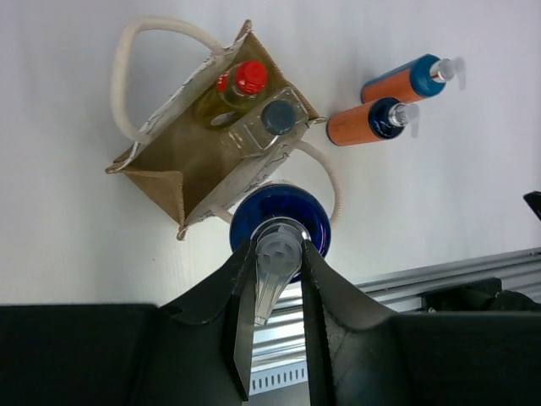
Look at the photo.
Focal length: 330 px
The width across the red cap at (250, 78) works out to 3.0 centimeters.
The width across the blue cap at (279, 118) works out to 3.6 centimeters.
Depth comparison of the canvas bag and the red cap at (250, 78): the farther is the canvas bag.
